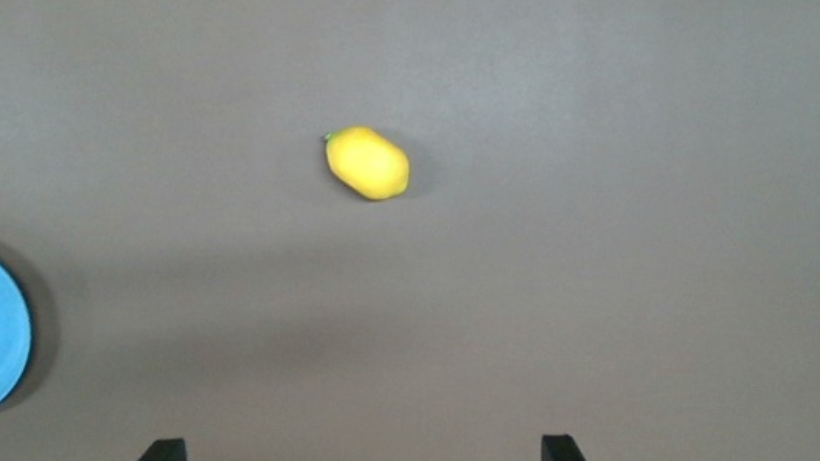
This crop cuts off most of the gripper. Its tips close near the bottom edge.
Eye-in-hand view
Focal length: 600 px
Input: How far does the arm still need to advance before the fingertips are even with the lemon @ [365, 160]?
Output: The lemon @ [365, 160]: 408 millimetres.
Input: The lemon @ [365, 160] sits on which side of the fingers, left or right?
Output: The answer is left.
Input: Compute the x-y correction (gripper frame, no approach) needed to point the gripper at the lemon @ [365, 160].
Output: Move the gripper 23 millimetres left and 74 millimetres up.
